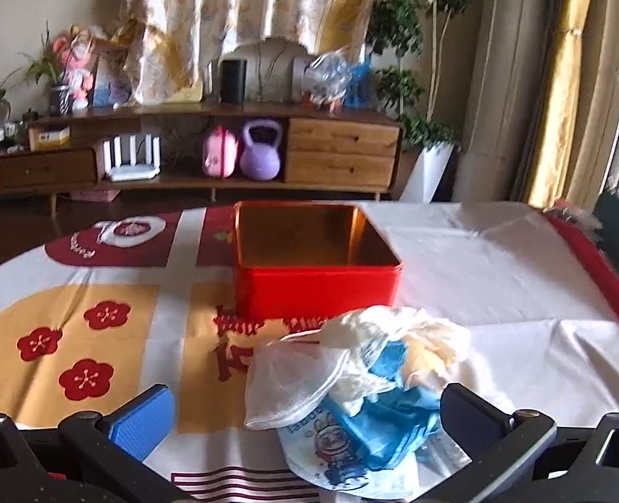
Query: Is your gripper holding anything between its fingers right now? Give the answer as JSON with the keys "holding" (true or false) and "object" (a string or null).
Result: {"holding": false, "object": null}
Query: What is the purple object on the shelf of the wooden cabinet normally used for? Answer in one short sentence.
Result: It looks like a kettlebell, which is normally used for strength exercise.
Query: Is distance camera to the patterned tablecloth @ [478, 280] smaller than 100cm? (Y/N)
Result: Y
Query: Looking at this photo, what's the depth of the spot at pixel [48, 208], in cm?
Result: 179.0cm
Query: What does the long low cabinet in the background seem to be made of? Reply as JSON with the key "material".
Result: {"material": "wood"}
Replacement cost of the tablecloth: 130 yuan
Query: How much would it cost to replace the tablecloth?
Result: 130 yuan
